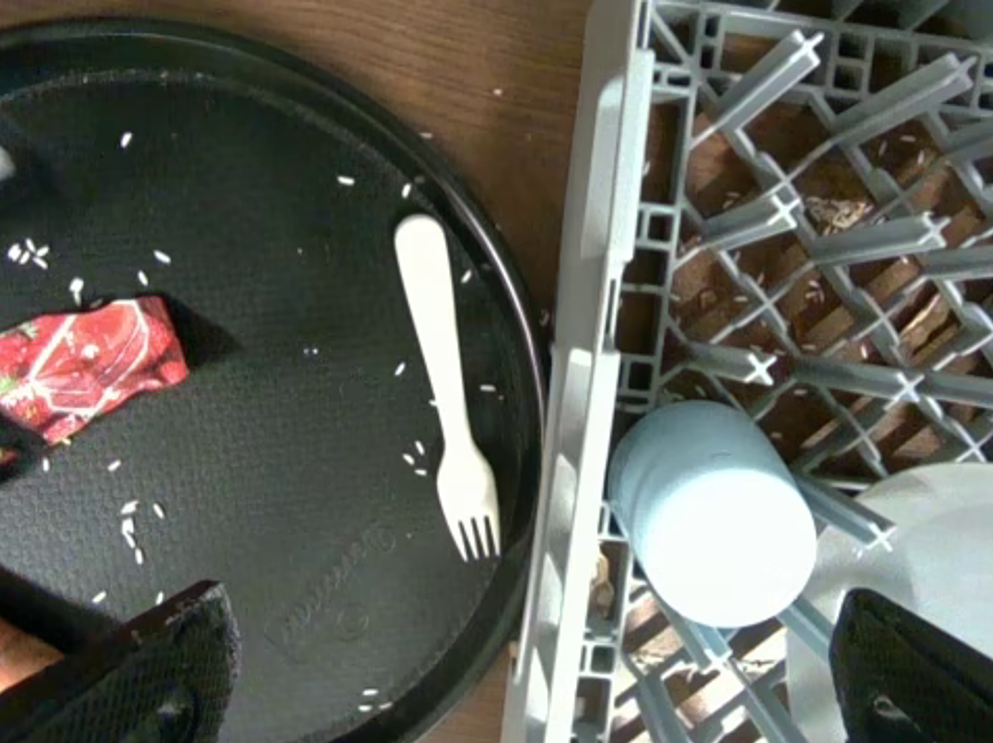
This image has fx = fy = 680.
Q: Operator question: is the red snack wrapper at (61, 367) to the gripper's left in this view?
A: yes
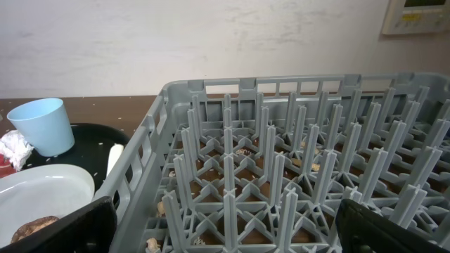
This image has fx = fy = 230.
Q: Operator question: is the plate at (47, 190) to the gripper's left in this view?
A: yes
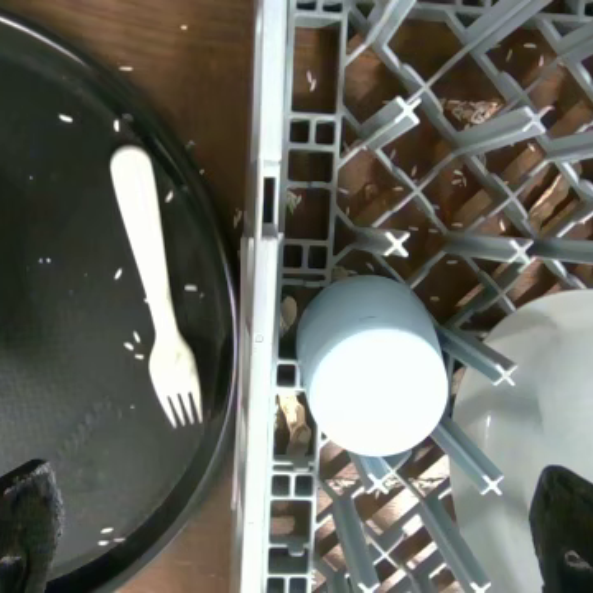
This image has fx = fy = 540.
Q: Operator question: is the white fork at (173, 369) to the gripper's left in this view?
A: yes
